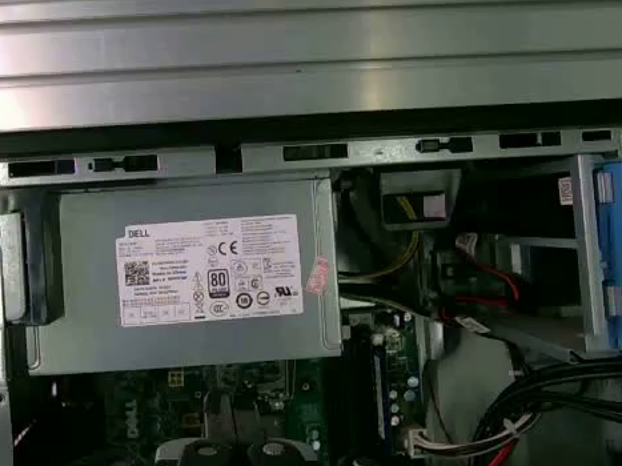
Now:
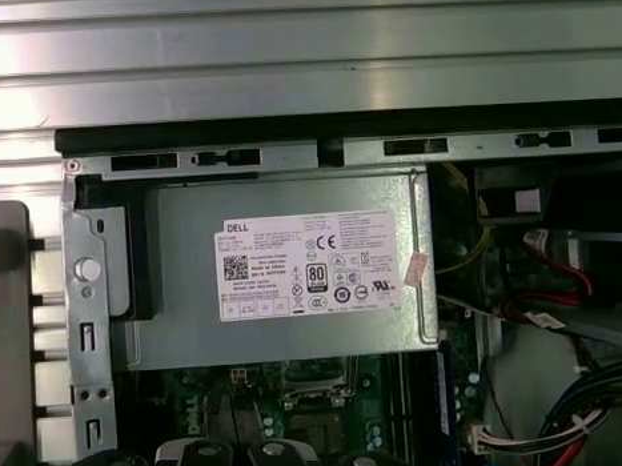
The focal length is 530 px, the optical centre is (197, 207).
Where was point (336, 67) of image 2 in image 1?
[279, 70]
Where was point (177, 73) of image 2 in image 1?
[120, 77]
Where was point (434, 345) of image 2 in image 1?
[337, 351]
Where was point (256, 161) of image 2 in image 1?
[153, 167]
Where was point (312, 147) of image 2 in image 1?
[210, 153]
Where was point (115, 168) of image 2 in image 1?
[12, 174]
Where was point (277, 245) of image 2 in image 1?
[179, 251]
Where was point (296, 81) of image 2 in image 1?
[239, 84]
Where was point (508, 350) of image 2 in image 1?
[450, 354]
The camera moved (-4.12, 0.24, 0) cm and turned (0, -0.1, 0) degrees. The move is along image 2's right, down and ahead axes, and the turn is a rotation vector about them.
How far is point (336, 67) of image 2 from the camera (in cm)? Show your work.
In image 1: (279, 70)
Lens distortion: small
Without the rotation = (279, 70) rotated by (0, 0.1, 0) degrees = (280, 70)
Shift in x = 280 − 336 = -56 px
Pixels from centre = 280 − 197 = 83 px
Depth = (focal length × move right − pixels from centre × move ahead) / shift = (530 × (-4.12) − 83 × 0) / (-56) = (-2183.6 − 0) / (-56) = -2183.6 / (-56) = 39.0 cm
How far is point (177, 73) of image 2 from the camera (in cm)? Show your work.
In image 1: (120, 77)
Lens distortion: small
Without the rotation = (120, 77) rotated by (0, 0.1, 0) degrees = (121, 77)
Shift in x = 121 − 177 = -56 px
Pixels from centre = 121 − 197 = -76 px
Depth = (focal length × move right − pixels from centre × move ahead) / shift = (530 × (-4.12) − (-76) × 0) / (-56) = (-2183.6 − 0) / (-56) = -2183.6 / (-56) = 39.0 cm
